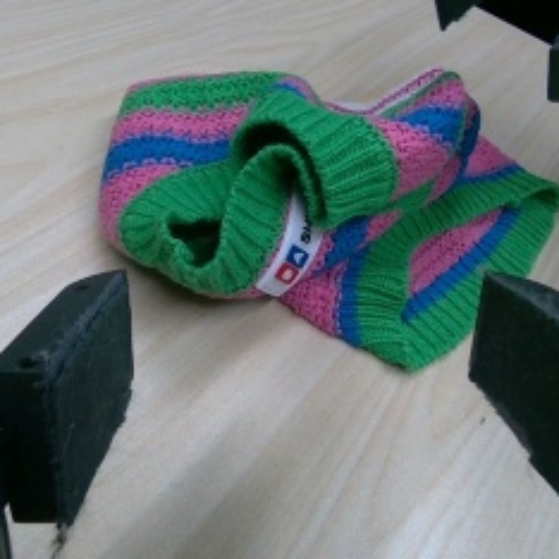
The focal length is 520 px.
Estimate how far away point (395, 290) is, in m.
0.18
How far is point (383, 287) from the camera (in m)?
0.18
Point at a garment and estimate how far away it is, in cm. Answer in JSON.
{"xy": [354, 206], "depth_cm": 15.5}
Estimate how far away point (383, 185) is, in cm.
15.7
